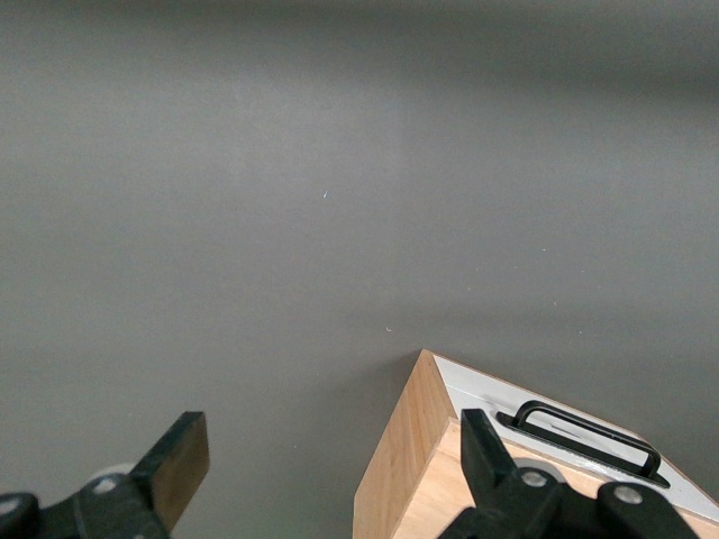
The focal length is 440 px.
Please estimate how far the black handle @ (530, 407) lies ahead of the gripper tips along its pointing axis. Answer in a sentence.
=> In the gripper's forward direction, the gap from the tips to the black handle @ (530, 407) measures 28.7 centimeters.
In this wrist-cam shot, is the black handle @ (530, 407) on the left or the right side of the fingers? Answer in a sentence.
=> To grasp the black handle @ (530, 407), the jaws have to slide right.
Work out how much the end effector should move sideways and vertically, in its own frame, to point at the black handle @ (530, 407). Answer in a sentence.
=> The in-plane displacement from the gripper axis to the black handle @ (530, 407) amounts to 18.7 centimeters to the right and 10.4 centimeters down.
